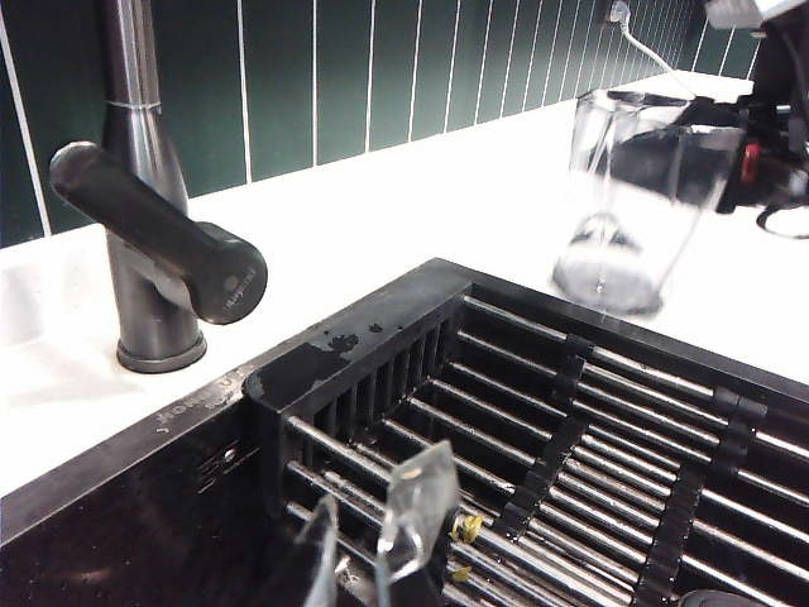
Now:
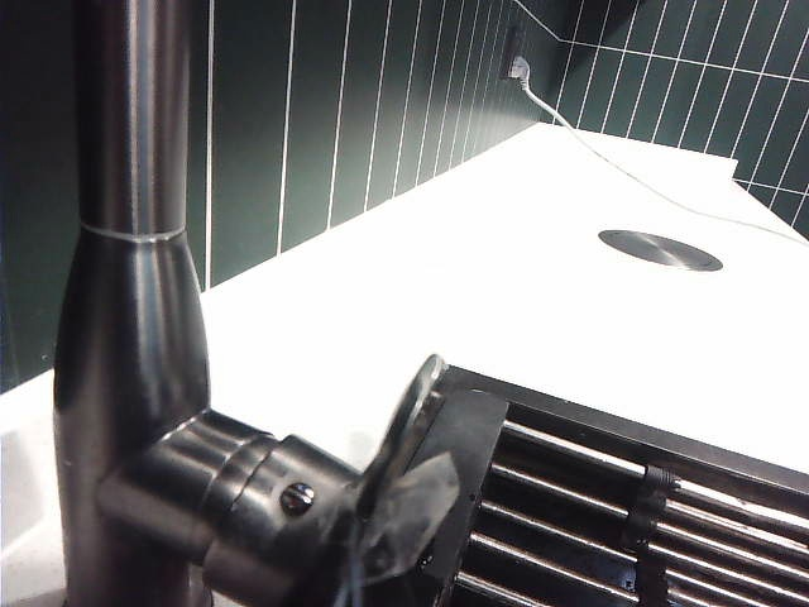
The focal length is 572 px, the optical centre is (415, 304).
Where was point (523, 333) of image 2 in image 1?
[525, 243]
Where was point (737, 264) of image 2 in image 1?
out of view
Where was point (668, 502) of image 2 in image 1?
[586, 365]
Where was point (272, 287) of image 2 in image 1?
[302, 188]
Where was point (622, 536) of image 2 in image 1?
[552, 393]
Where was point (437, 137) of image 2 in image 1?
[500, 80]
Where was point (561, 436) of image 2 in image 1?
[510, 311]
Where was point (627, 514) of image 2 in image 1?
[555, 374]
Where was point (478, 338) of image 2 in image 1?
[480, 244]
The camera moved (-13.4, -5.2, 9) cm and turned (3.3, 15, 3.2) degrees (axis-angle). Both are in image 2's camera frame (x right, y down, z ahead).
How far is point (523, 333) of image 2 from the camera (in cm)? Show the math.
Match in image 1: (525, 243)
Lens distortion: small
Without the rotation = (525, 243) rotated by (-3.3, -15, -3.2) degrees = (371, 275)
Disparity in x = 371 - 523 = -152 px
Pixels from centre = 371 - 415 = -44 px
Depth = (focal length * move right - pixels from centre * move ahead) / disparity = (572 * (-13.4) - (-44) * 9) / (-152) = (-7664.8 - (-396)) / (-152) = -7268.8 / (-152) = 47.8 cm
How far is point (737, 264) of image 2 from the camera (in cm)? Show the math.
Match in image 1: out of view, so can't triangulate
Depth: about 79.3 cm
